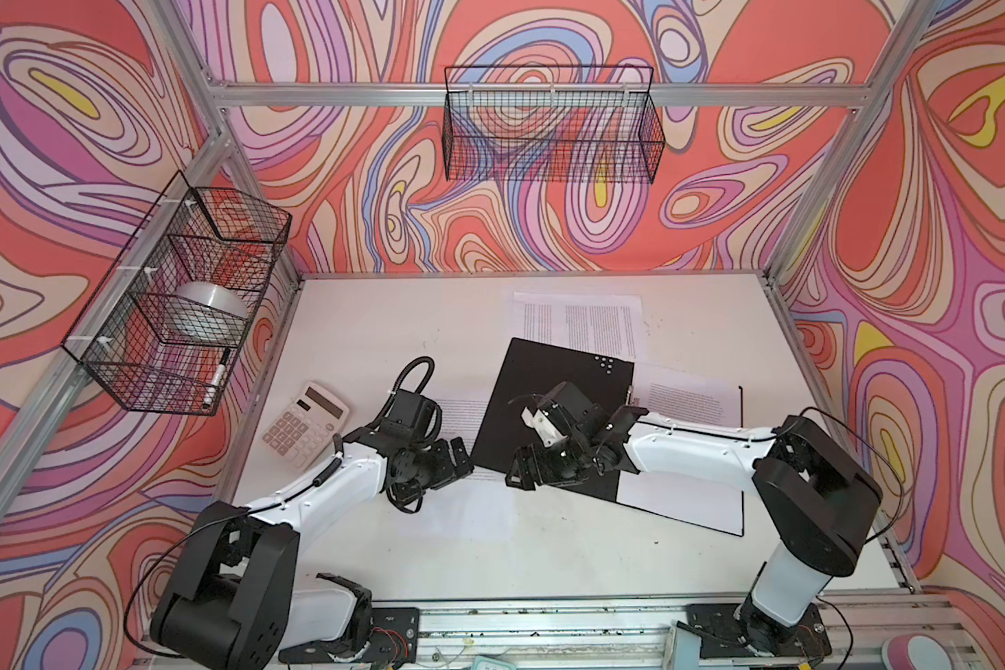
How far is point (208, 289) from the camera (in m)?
0.758
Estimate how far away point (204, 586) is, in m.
0.427
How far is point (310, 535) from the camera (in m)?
0.495
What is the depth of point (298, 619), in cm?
52.8
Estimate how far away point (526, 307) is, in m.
1.168
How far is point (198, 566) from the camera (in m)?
0.432
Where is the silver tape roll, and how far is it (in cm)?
(214, 312), 70.8 cm
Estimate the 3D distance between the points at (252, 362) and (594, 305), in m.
0.767
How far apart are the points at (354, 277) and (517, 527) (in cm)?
75.2
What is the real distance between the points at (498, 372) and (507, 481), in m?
0.271
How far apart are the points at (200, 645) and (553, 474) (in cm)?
48.5
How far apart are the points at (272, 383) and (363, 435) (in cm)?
48.1
